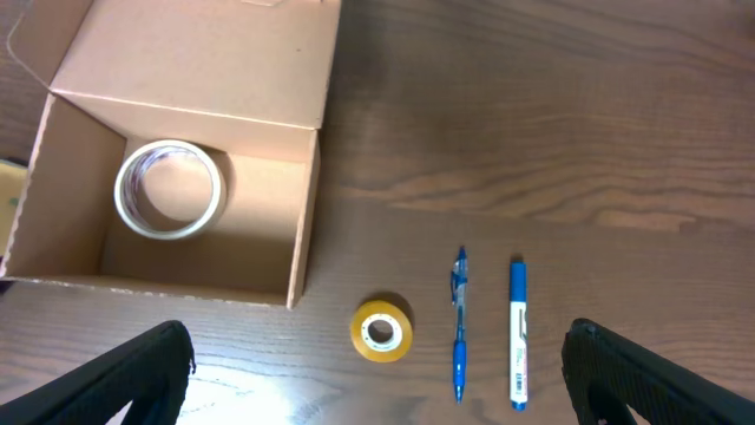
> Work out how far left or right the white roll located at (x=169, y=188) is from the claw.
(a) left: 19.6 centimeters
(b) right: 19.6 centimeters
(a)
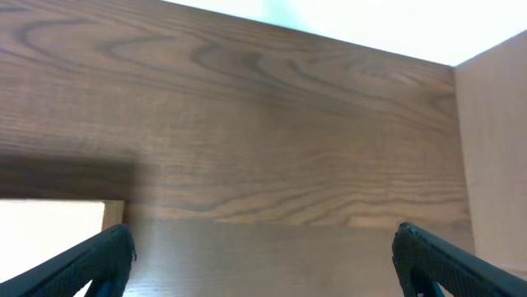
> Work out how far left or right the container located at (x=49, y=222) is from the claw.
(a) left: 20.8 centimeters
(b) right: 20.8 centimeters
(a)
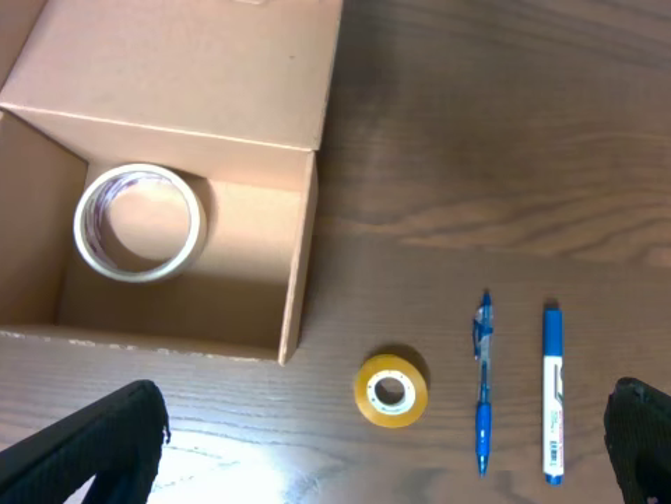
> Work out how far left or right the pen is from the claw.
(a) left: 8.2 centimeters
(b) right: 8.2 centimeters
(b)
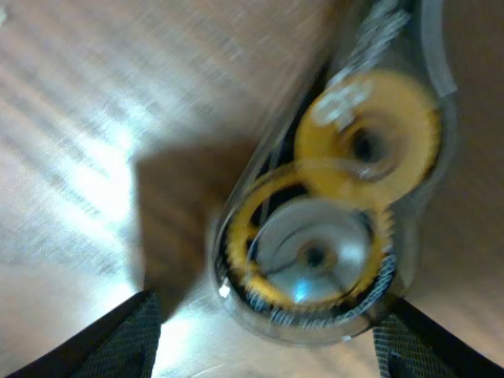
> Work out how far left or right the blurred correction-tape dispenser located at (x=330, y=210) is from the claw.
right: 1.6 centimeters
